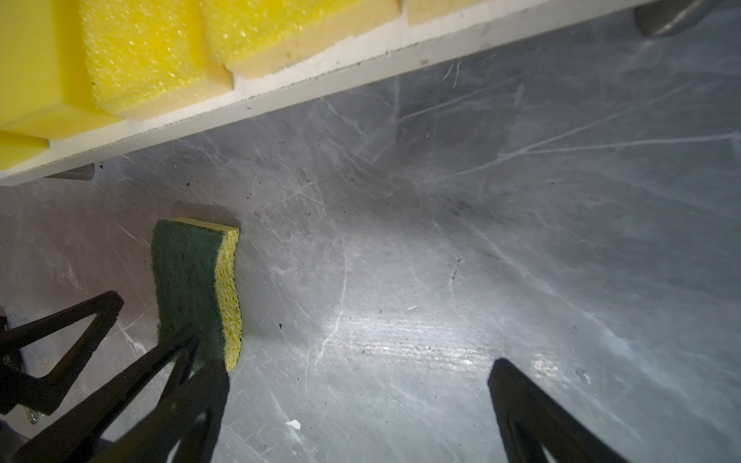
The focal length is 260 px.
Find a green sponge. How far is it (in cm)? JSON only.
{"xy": [194, 246], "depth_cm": 19.4}
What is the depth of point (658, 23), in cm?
11.5
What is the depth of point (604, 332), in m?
0.132
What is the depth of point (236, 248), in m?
0.213
